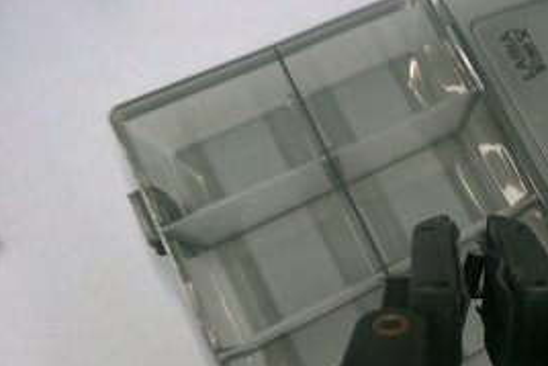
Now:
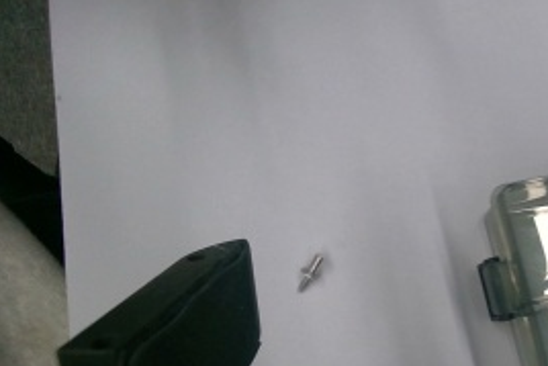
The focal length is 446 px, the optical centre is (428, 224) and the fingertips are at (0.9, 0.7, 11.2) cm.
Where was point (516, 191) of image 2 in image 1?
[137, 119]
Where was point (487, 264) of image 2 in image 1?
[135, 199]
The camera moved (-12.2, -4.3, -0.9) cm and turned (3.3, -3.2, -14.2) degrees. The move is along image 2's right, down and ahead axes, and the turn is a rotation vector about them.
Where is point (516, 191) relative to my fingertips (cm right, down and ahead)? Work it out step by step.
Match in image 1: (137, 119)
Lens distortion: small
Without the rotation = (137, 119) rotated by (-3.3, 3.2, 14.2) degrees = (205, 87)
Parallax in x = 205 - 516 = -311 px
Pixels from centre = 205 - 428 = -223 px
Depth = (focal length * move right - pixels from centre * move ahead) / parallax = (446 * (-12.2) - (-223) * (-0.9)) / (-311) = (-5441.2 - 200.7) / (-311) = -5641.9 / (-311) = 18.1 cm
Right of the camera = (x - centre x) * depth / focal length = (516 - 428) * 18.1 / 446 = 3.6 cm
Down from the camera = (y - centre y) * depth / focal length = (191 - 224) * 18.1 / 446 = -1.3 cm
From the fingertips = (right, down, depth) - fingertips = (3.6, -1.3, 18.1) - (0.9, 0.7, 11.2) = (2.7, -2.0, 6.9) cm
Would the fingertips close on that exact spot? no
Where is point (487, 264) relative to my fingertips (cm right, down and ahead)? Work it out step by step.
Match in image 1: (135, 199)
Lens distortion: small
Without the rotation = (135, 199) rotated by (-3.3, 3.2, 14.2) degrees = (182, 160)
Parallax in x = 182 - 487 = -305 px
Pixels from centre = 182 - 428 = -246 px
Depth = (focal length * move right - pixels from centre * move ahead) / parallax = (446 * (-12.2) - (-246) * (-0.9)) / (-305) = (-5441.2 - 221.4) / (-305) = -5662.6 / (-305) = 18.6 cm
Right of the camera = (x - centre x) * depth / focal length = (487 - 428) * 18.6 / 446 = 2.5 cm
Down from the camera = (y - centre y) * depth / focal length = (264 - 224) * 18.6 / 446 = 1.7 cm
From the fingertips = (right, down, depth) - fingertips = (2.5, 1.7, 18.6) - (0.9, 0.7, 11.2) = (1.6, 1.0, 7.4) cm
Would the fingertips close on that exact spot? no
